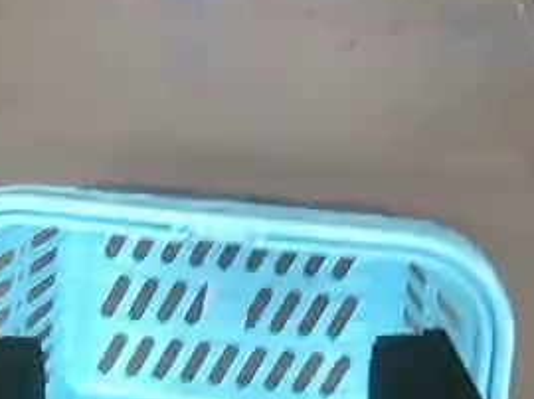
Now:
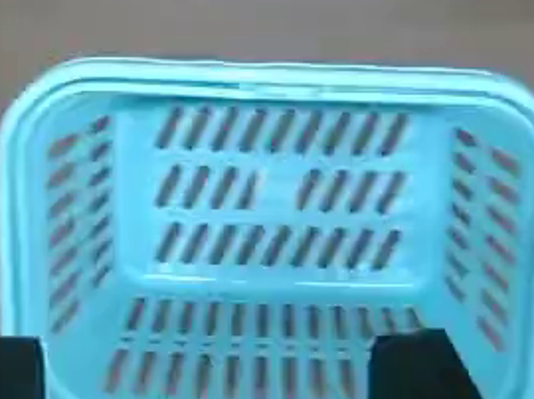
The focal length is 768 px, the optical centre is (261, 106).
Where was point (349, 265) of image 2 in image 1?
[296, 390]
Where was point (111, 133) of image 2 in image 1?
[58, 241]
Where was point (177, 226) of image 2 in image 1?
[122, 338]
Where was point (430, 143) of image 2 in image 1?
[383, 270]
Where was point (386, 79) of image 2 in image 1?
[323, 230]
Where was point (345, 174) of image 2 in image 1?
[296, 296]
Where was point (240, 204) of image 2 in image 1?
[188, 319]
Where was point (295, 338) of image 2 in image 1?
out of view
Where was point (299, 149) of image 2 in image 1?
[251, 267]
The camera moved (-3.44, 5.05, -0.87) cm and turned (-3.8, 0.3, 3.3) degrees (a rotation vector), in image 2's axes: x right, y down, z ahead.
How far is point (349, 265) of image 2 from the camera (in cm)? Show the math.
In image 1: (296, 390)
Lens distortion: small
Without the rotation = (296, 390) rotated by (3.8, -0.3, -3.3) degrees = (306, 331)
Parallax in y = 331 - 265 = 66 px
Pixels from centre = 331 - 106 = 225 px
Depth = (focal length × move down - pixels from centre × move ahead) / parallax = (768 × 5.05 - 225 × (-0.87)) / 66 = (3878.4 - (-195.75)) / 66 = 4074.15 / 66 = 61.7 cm
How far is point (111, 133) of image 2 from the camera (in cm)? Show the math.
In image 1: (58, 241)
Lens distortion: small
Without the rotation = (58, 241) rotated by (3.8, -0.3, -3.3) degrees = (62, 201)
Parallax in y = 201 - 133 = 68 px
Pixels from centre = 201 - 106 = 95 px
Depth = (focal length × move down - pixels from centre × move ahead) / parallax = (768 × 5.05 - 95 × (-0.87)) / 68 = (3878.4 - (-82.65)) / 68 = 3961.05 / 68 = 58.3 cm
